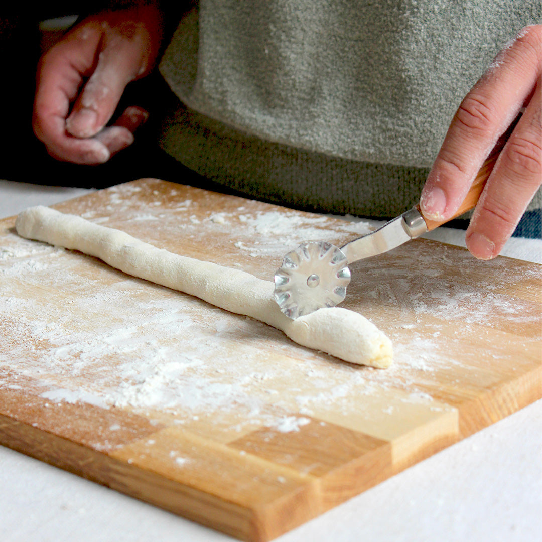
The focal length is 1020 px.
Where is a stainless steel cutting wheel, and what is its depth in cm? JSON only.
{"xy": [311, 278], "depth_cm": 45.7}
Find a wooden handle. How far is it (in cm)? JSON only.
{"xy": [471, 191], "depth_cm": 46.2}
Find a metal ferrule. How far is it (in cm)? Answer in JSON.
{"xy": [414, 223], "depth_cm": 44.8}
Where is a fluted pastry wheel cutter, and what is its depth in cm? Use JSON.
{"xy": [330, 262], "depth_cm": 45.5}
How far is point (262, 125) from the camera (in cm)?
63.3
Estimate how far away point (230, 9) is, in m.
0.647
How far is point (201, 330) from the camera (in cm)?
46.7
